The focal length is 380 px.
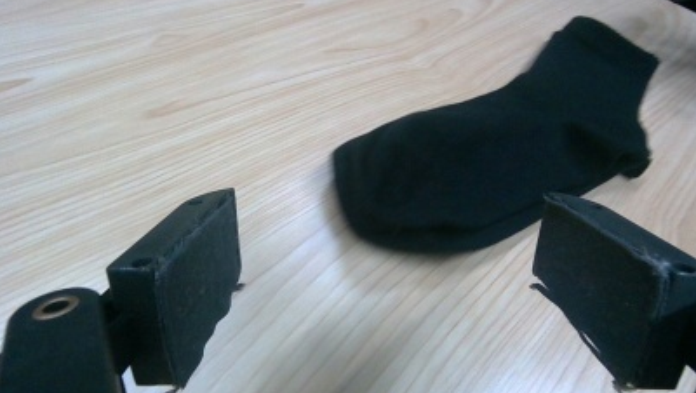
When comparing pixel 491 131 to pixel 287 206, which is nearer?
pixel 287 206

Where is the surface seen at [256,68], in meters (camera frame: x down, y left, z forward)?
(-0.076, 0.054, 0.227)

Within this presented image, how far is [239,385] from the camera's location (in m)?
0.122

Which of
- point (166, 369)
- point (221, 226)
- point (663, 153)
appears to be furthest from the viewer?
point (663, 153)

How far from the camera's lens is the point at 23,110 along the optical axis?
181mm

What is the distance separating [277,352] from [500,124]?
0.537 ft

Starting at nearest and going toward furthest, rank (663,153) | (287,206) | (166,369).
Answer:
(166,369)
(287,206)
(663,153)

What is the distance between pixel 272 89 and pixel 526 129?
0.146m

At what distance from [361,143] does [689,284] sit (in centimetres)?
14.2

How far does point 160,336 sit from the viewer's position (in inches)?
2.61

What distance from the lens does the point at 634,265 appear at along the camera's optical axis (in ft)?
0.223

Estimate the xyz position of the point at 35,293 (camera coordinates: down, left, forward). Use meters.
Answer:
(0.033, 0.108, 0.131)

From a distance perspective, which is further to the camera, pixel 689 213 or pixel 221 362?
pixel 689 213

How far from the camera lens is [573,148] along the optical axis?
8.36 inches

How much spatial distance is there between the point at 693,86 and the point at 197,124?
0.372 m

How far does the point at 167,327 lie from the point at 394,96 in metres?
0.192

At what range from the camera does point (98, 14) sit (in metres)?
0.239

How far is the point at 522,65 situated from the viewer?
0.276 meters

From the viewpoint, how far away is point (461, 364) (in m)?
0.136

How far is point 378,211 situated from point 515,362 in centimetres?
7.9

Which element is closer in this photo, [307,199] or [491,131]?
[307,199]

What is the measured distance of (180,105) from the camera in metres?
0.198

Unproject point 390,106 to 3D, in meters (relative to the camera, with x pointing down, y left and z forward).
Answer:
(-0.053, -0.025, 0.222)
